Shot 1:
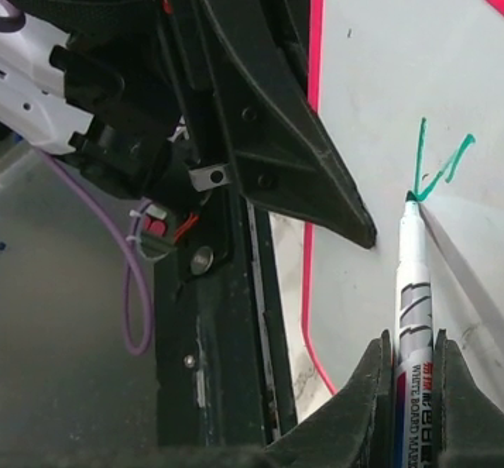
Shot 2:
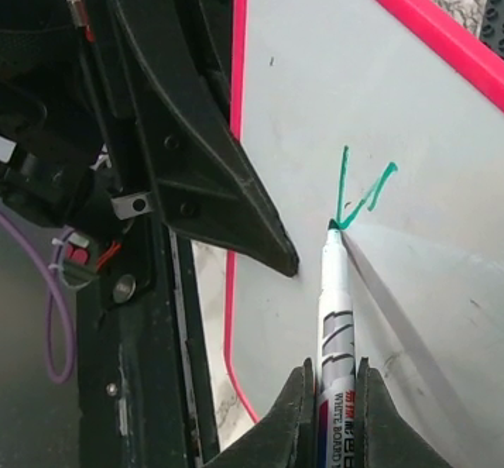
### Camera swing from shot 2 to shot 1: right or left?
Left

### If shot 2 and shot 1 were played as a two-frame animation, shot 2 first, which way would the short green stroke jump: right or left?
Right

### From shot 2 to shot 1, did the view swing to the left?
Yes

